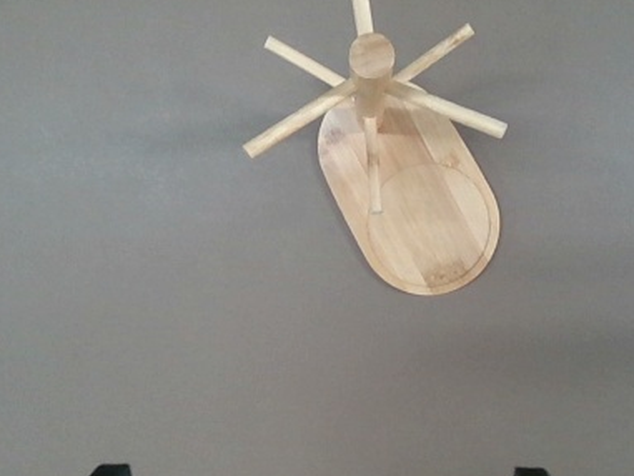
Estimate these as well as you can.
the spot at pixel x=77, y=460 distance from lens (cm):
67.3
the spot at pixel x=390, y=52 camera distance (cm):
34.4
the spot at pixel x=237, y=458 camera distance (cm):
66.1
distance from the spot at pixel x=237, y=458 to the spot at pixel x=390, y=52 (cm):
46.9
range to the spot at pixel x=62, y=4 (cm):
64.4
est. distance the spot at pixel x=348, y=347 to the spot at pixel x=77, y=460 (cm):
30.4
